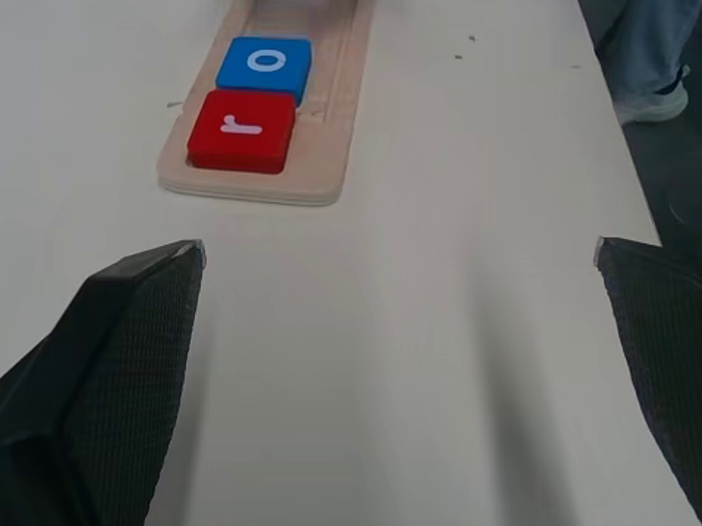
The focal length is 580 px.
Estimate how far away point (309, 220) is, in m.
0.187
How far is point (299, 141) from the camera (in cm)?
20.5
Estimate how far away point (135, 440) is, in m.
0.072
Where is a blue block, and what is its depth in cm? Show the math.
Location: (258, 63)
Edges: (225, 56), (309, 73)
Size in the image = sqrt((309 - 225)^2 + (73 - 56)^2) = 86 px
Actual size: about 3.3 cm
Depth = focal length * actual size / size in the image = 580 * 3.3 / 86 = 22.3 cm
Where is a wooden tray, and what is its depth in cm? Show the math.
Location: (333, 21)
Edges: (206, 62), (360, 90)
Size in the image = sqrt((360 - 206)^2 + (90 - 62)^2) = 157 px
Actual size: about 6.4 cm
Depth = focal length * actual size / size in the image = 580 * 6.4 / 157 = 23.6 cm
